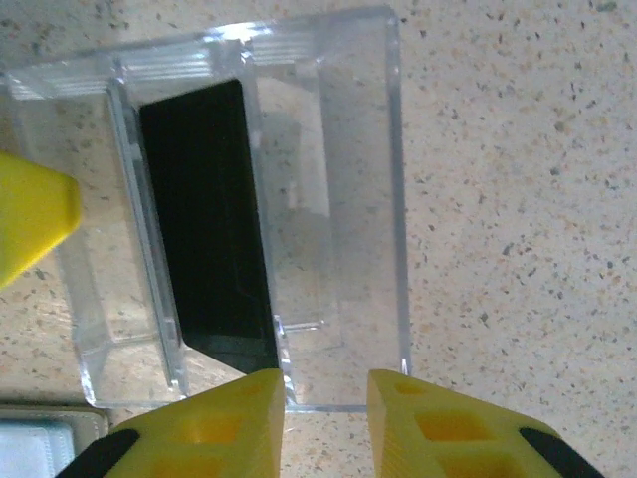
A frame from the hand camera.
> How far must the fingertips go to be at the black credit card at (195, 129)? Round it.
Measured at the fingertips, my distance to the black credit card at (195, 129) is 3 inches.
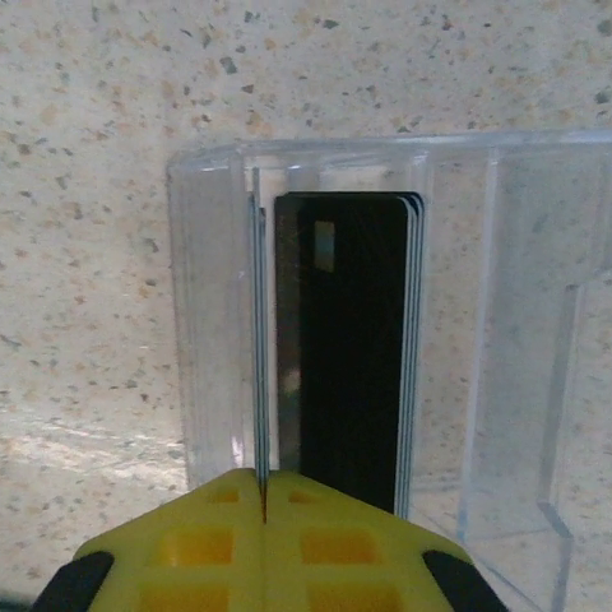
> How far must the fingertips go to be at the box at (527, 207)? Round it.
Measured at the fingertips, my distance to the box at (527, 207) is 4 inches.
